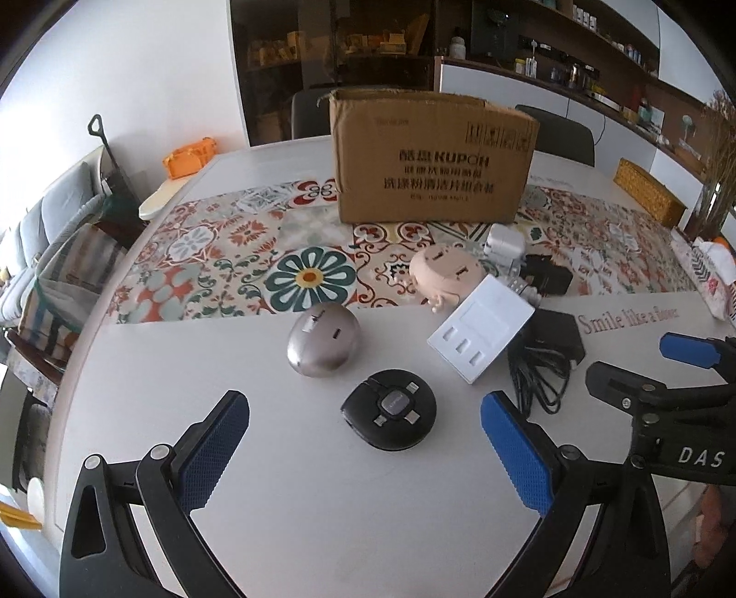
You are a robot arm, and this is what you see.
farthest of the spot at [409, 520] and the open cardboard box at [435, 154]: open cardboard box at [435, 154]
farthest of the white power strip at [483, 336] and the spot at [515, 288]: spot at [515, 288]
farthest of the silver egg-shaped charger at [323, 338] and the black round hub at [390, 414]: silver egg-shaped charger
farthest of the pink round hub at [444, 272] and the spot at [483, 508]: pink round hub at [444, 272]
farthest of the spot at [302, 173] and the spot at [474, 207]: spot at [302, 173]
